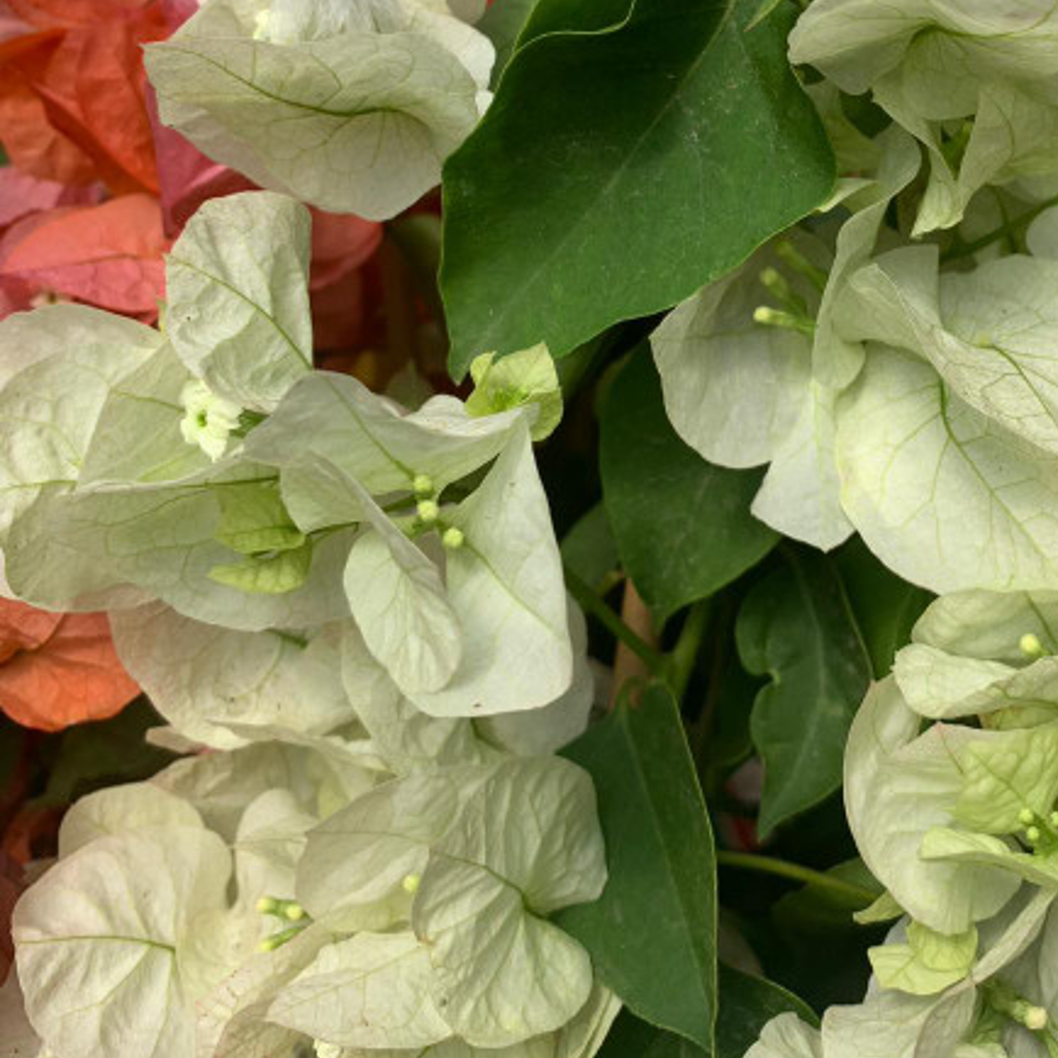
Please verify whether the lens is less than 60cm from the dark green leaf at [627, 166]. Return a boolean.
True

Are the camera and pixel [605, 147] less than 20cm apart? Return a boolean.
False

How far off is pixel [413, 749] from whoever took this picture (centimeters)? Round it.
37cm.

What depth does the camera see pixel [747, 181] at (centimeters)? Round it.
35cm.

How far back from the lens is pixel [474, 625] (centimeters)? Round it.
35cm.

